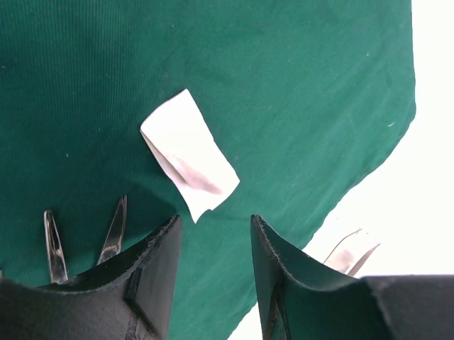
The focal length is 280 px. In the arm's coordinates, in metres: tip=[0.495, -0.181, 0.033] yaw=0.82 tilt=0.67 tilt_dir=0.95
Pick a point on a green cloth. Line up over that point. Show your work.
Green cloth: pixel (301, 85)
Where the gripper would land: (202, 203)
Gap right in the image ≈ 0.070 m
Gap up in the image ≈ 0.049 m
Image right, in the arm's axes = (cos(yaw), sin(yaw)) = (cos(0.82), sin(0.82)) = (0.682, 0.731)
Image up, in the arm's axes = (-sin(yaw), cos(yaw)) = (-0.731, 0.682)
Move = gap right × image right + gap up × image up = 0.070 × (0.682, 0.731) + 0.049 × (-0.731, 0.682) = (0.012, 0.085) m
New position = tip + move = (0.495, -0.181) + (0.012, 0.085) = (0.507, -0.096) m
Length of the move = √(0.012² + 0.085²) = 0.086 m
Lined up to begin with (within 0.02 m)? 0.086 ≥ 0.02, so no
